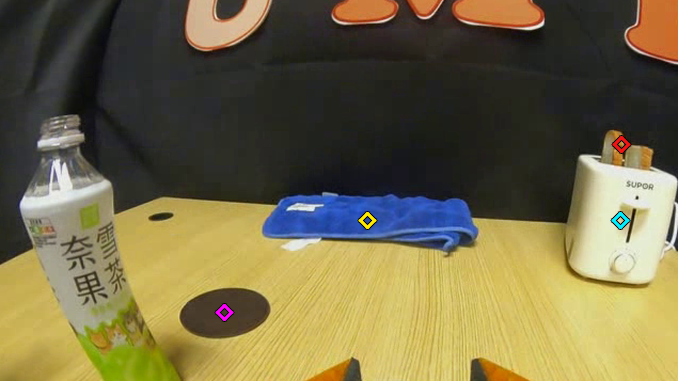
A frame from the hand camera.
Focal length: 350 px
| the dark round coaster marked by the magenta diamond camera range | 0.304 m. |
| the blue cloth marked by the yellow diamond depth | 0.547 m. |
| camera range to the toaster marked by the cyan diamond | 0.289 m. |
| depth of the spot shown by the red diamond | 0.347 m. |
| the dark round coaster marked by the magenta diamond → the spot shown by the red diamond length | 0.542 m. |
